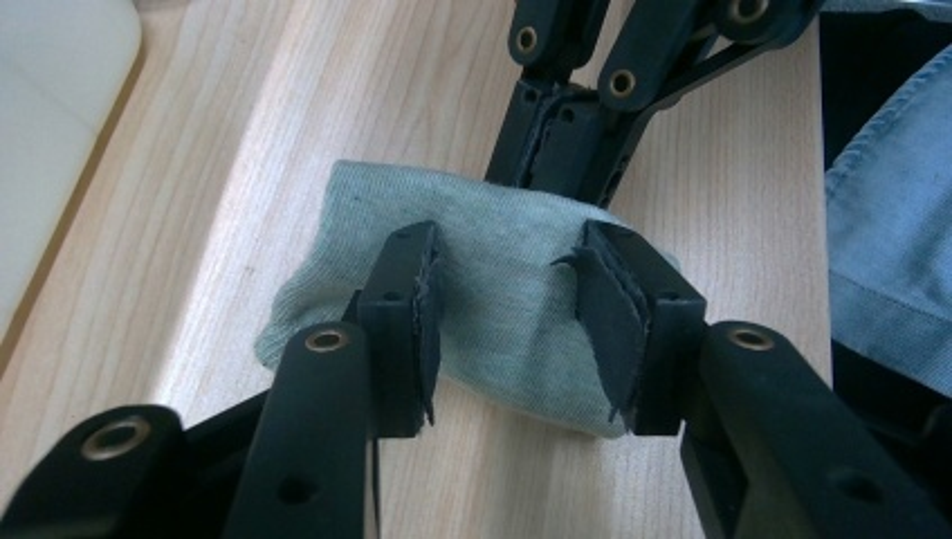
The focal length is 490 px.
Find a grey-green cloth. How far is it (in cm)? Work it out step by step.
Pixel: (513, 342)
Edges: (443, 373), (482, 181)
Size in the image = sqrt((482 - 443)**2 + (373 - 181)**2) = 196 px
Real size ~ 4.0 cm
Depth = focal length * real size / size in the image = 490 * 4.0 / 196 = 10.0 cm
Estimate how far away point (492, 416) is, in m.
0.12
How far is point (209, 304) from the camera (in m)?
0.14
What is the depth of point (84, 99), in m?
0.14
